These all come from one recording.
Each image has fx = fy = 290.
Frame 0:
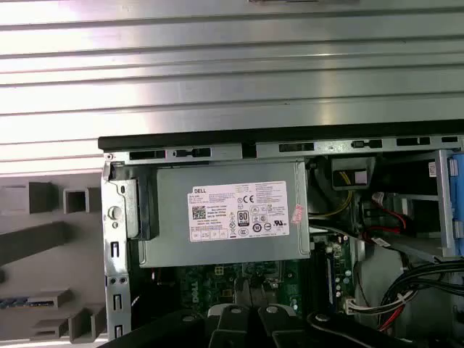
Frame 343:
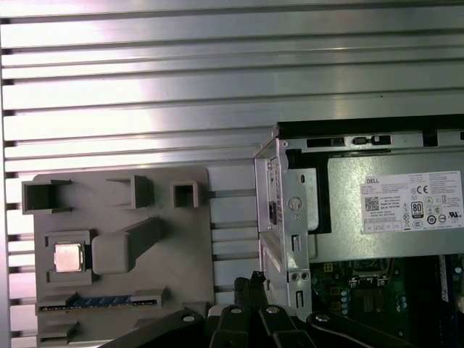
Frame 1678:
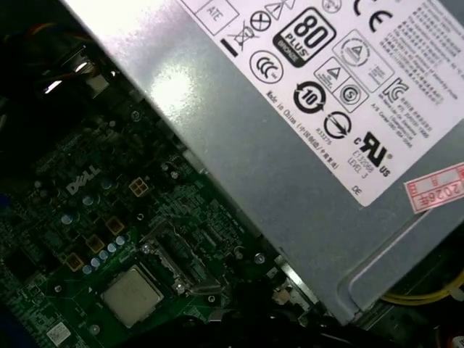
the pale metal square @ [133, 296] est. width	3 cm
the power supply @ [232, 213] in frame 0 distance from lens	22 cm
